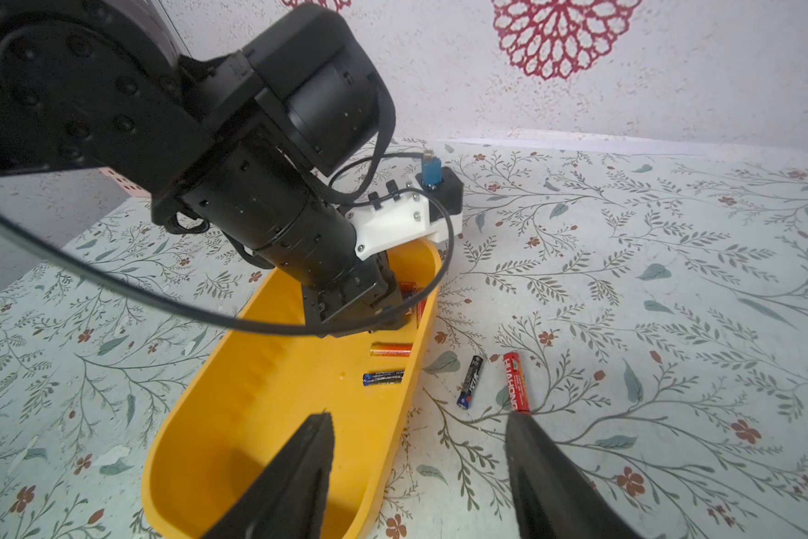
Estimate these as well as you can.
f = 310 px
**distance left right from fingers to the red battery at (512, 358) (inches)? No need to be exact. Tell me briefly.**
For the red battery at (512, 358): 3 inches to the right.

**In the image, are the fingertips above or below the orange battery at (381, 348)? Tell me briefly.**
The fingertips appear below the orange battery at (381, 348) in the image.

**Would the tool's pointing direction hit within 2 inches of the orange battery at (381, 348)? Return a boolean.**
false

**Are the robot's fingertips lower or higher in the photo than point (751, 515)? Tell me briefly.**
The robot's fingertips are higher in the photo.

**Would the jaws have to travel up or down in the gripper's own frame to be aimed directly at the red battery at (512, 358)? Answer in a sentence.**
To aim directly at the red battery at (512, 358), the end effector must shift, in its own frame, down.

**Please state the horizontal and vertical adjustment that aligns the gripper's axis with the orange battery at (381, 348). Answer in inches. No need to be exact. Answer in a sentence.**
The in-plane displacement from the gripper axis to the orange battery at (381, 348) amounts to 1 inch to the left and 4 inches down.

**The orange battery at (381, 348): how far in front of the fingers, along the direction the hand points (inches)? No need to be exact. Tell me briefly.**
Approx. 6 inches.

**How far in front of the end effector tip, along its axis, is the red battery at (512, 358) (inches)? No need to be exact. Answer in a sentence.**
The red battery at (512, 358) is 5 inches ahead.

